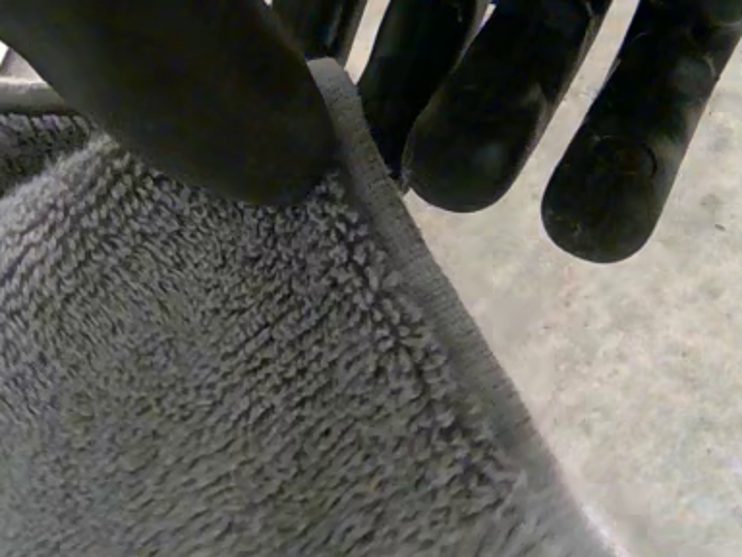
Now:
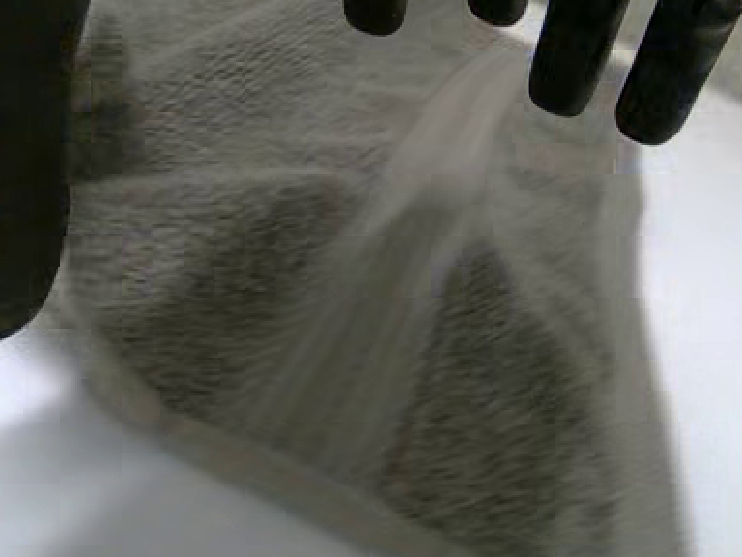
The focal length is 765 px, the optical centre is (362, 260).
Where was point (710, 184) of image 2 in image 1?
out of view
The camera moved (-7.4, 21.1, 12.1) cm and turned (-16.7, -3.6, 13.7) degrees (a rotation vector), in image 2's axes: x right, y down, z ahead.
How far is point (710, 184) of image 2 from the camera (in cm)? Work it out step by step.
Match in image 1: out of view, so can't triangulate
Depth by eye: about 44.7 cm
